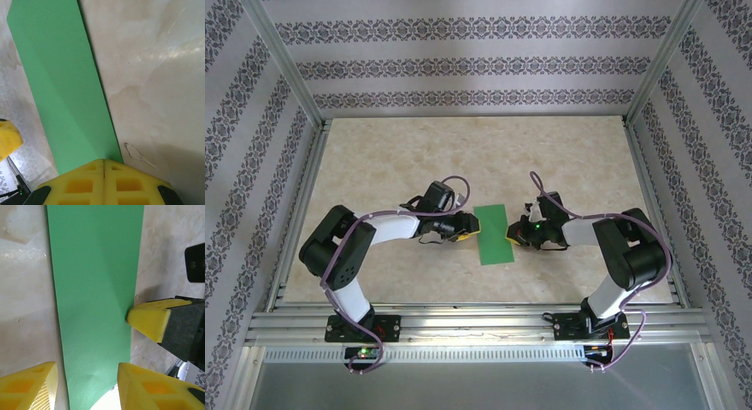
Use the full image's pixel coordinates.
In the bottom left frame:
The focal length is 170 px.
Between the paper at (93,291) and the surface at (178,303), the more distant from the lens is the surface at (178,303).
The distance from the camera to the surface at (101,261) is one hundred twenty-six millimetres.
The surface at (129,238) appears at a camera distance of one hundred forty-eight millimetres.
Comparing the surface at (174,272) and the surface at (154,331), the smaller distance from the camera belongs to the surface at (154,331).
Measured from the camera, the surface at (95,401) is one hundred eighty millimetres away.
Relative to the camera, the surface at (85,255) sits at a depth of one hundred thirteen millimetres.
